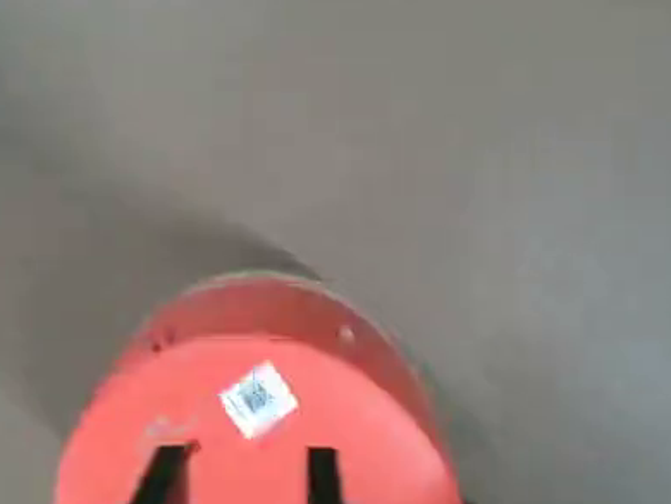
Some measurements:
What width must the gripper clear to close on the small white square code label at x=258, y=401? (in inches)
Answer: That'd be about 1.0 inches.
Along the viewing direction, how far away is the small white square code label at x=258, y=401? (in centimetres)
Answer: Around 26.9 centimetres.
